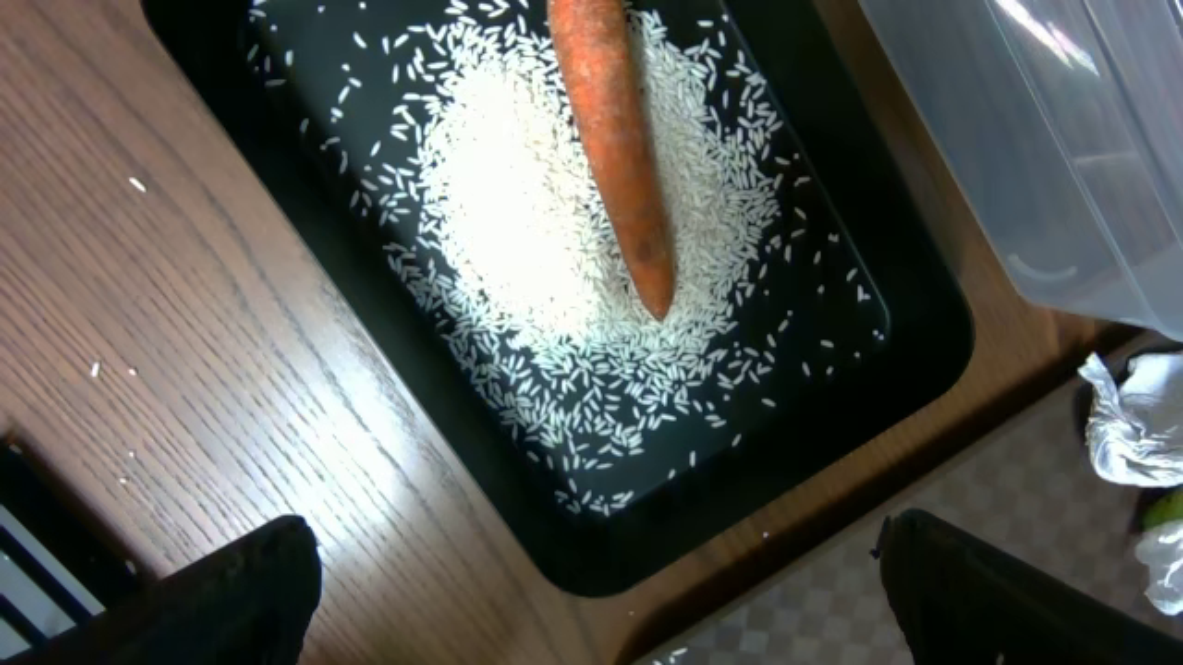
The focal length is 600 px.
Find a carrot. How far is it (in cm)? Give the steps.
Pixel: (588, 30)
Edges: (590, 163), (653, 149)
Size in the image = √((653 − 590)² + (163 − 149)²) = 65 px
True size ≈ 2.4 cm
Depth = focal length × true size / size in the image = 600 × 2.4 / 65 = 22.2 cm
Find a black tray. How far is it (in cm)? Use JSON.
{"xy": [594, 553], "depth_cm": 25.1}
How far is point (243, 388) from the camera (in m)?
0.245
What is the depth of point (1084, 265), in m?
0.211
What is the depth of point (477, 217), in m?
0.237
